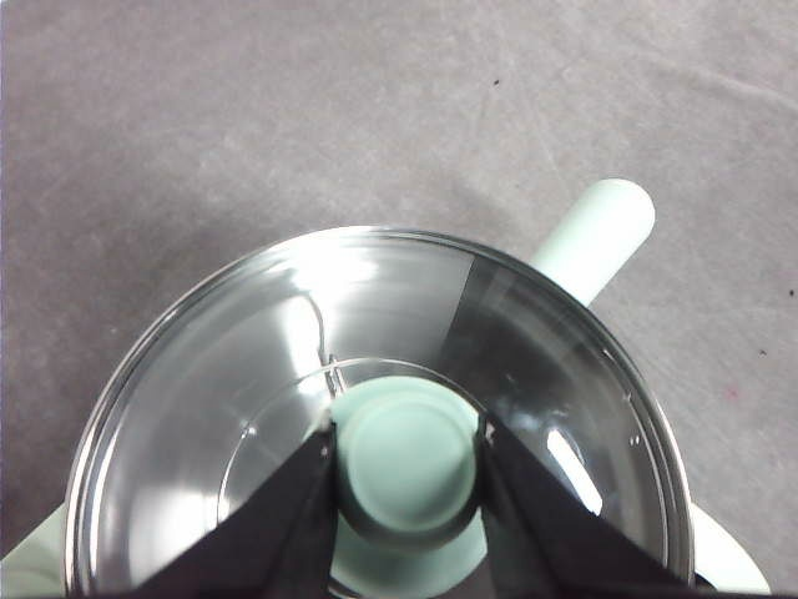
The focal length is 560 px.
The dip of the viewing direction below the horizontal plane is 65°.
